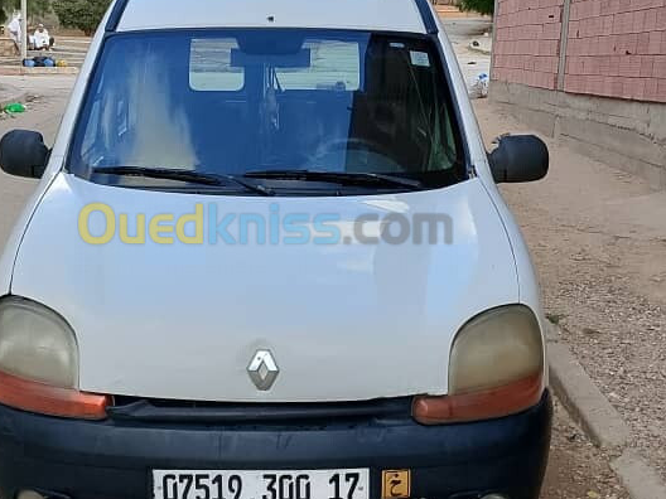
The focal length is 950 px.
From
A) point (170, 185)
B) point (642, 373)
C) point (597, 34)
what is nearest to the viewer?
point (170, 185)

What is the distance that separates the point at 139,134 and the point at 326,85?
72 centimetres

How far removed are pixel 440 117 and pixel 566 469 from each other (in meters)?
1.46

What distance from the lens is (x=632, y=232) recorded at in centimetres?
765

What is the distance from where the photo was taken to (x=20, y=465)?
256 cm

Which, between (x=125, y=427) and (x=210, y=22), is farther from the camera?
(x=210, y=22)

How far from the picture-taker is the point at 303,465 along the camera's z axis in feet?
8.15

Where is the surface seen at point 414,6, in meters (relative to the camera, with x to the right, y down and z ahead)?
(0.33, -0.99, 3.89)

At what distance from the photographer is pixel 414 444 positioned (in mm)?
2544

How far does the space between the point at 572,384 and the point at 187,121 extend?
222cm

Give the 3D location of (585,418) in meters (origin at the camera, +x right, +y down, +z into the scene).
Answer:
(1.08, 0.72, 4.17)

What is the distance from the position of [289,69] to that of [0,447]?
5.69 feet

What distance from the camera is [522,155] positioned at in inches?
145

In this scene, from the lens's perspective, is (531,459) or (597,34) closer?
(531,459)

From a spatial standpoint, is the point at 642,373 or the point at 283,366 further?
the point at 642,373

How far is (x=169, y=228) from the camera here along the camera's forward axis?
9.31 feet

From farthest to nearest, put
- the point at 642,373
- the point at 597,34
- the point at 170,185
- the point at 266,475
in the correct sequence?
the point at 597,34, the point at 642,373, the point at 170,185, the point at 266,475

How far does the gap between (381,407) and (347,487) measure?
228 mm

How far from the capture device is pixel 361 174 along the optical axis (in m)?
3.27

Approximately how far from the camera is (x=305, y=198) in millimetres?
3057

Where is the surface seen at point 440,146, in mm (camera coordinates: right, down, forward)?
(387, -373, 3463)

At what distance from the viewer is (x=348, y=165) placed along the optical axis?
3298 millimetres

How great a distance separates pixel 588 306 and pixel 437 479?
3.45 m
